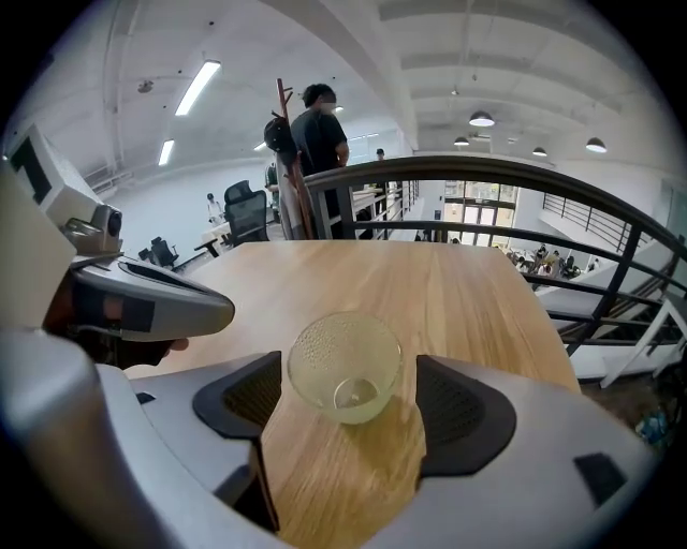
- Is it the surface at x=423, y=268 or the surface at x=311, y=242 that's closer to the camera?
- The surface at x=423, y=268
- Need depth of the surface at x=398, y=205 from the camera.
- 257.1 cm
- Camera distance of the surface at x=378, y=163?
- 50.9 cm
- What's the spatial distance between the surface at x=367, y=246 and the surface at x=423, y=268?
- 20.9 cm
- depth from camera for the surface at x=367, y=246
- 50.8 cm
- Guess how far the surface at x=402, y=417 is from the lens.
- 12.3 cm
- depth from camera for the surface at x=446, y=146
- 417.6 cm
